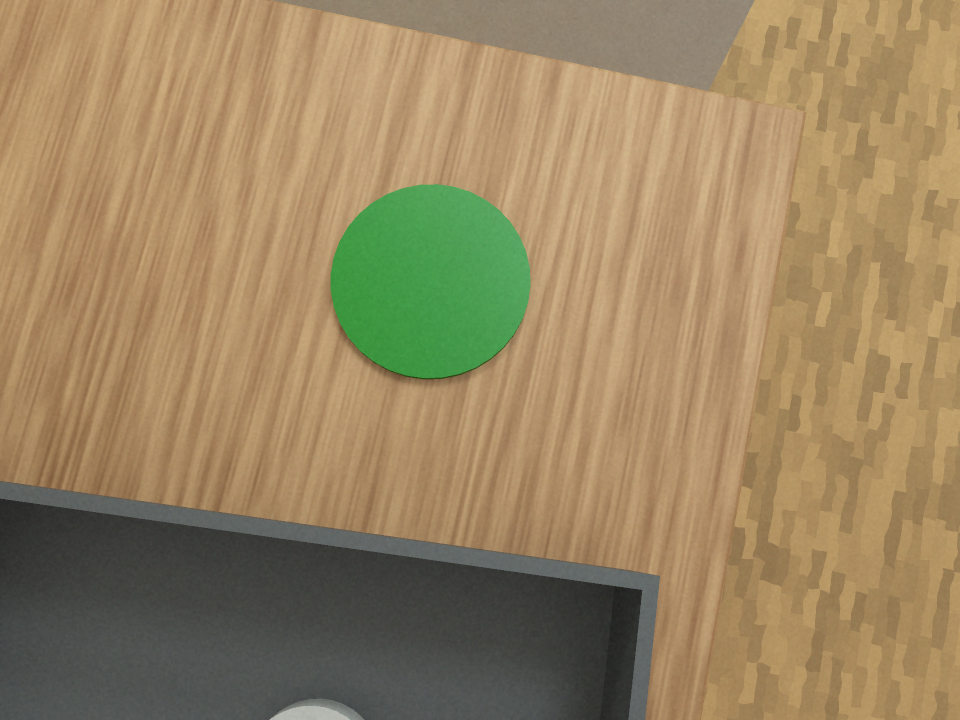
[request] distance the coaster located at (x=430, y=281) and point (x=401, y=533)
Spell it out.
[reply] One hundred fifteen millimetres.
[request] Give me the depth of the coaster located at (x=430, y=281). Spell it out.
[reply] Four hundred fifty-five millimetres.
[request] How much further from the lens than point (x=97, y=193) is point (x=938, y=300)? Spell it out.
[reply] Seven hundred sixty-five millimetres.
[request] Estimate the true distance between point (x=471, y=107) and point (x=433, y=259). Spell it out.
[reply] Seventy-nine millimetres.
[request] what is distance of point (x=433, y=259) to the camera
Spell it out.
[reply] Four hundred fifty-seven millimetres.
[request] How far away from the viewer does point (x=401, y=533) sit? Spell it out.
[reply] Four hundred thirty-nine millimetres.
